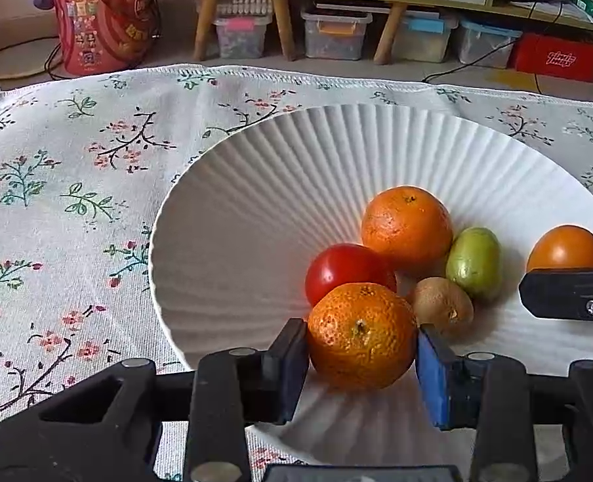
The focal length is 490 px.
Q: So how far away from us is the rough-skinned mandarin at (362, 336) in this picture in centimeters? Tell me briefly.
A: Roughly 14.1 centimeters.
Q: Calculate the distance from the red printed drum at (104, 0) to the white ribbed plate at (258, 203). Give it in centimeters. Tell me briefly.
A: Looks like 100.9 centimeters.
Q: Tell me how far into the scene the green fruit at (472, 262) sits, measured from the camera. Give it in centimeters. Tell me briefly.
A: 20.0 centimeters, roughly.
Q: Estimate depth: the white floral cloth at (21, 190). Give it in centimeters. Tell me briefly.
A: Around 25.6 centimeters.
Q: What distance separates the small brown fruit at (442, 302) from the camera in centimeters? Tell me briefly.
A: It's roughly 18.7 centimeters from the lens.
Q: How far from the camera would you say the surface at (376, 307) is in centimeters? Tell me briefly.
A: It's about 14.5 centimeters away.
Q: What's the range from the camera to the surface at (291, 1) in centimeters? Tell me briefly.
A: 106.9 centimeters.
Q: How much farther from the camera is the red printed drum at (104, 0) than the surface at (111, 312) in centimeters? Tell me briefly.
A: It's 76.3 centimeters farther away.
